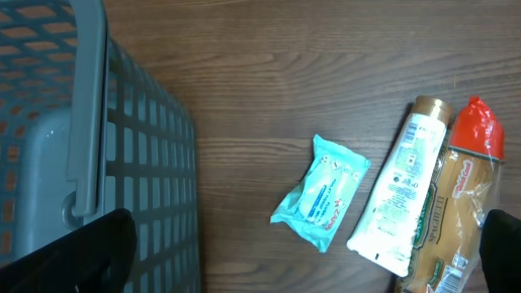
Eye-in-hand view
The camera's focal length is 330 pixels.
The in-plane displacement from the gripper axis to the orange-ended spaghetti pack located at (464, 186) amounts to 185 mm right and 169 mm down.
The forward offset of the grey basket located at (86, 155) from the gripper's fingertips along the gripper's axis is 72 mm.
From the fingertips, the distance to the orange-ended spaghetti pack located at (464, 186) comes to 339 mm.
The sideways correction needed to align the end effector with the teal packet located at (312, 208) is 11 mm right.
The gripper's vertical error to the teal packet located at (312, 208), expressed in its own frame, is 210 mm down.
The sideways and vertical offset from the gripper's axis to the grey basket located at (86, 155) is 113 mm left and 23 mm down.
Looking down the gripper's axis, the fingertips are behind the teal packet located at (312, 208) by 237 mm.
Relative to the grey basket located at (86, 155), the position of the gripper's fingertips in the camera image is lower.
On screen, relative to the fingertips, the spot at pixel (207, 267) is lower.
